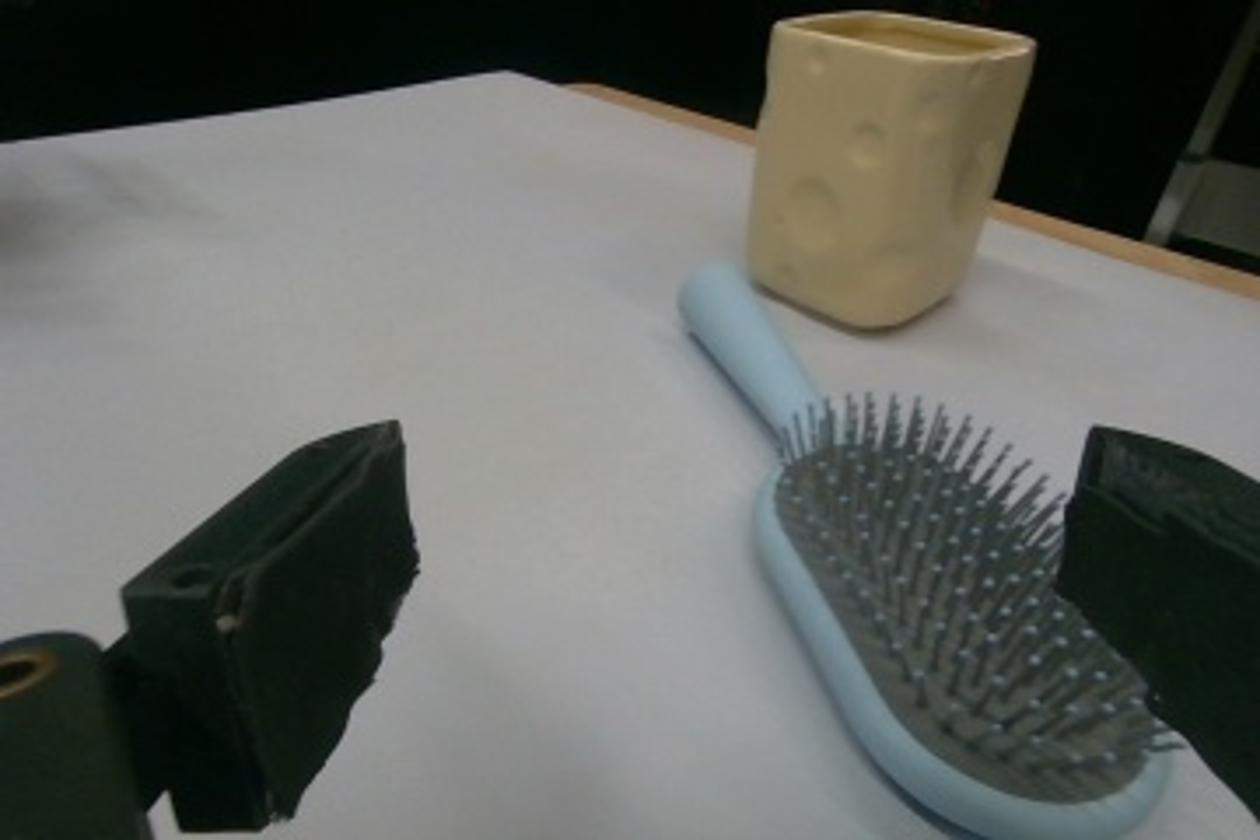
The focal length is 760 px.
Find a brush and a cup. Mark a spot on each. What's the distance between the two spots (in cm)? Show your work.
Brush: at (939, 593), depth ≈ 17.6 cm
Cup: at (883, 162), depth ≈ 27.6 cm
Gap across the image ≈ 13.5 cm
Depth gap = 27.6 - 17.6 = 10.0 cm
Straight-line distance = √(gap across the image² + depth gap²) = √(13.5² + 10.0²) = 16.8 cm
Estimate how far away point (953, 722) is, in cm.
15.3
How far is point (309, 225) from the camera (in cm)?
38.6
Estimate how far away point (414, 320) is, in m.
0.314
